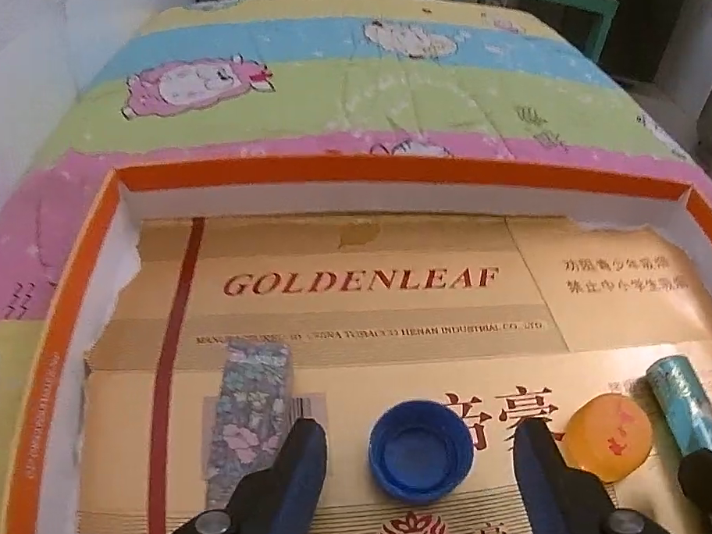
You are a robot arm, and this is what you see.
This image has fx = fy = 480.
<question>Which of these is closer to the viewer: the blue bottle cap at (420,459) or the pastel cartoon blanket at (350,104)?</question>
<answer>The blue bottle cap.</answer>
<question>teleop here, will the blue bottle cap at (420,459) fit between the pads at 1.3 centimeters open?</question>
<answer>No.</answer>
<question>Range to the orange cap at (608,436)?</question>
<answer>Approx. 14.6 centimeters.</answer>
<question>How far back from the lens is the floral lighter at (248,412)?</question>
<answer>Approx. 12.4 centimeters.</answer>
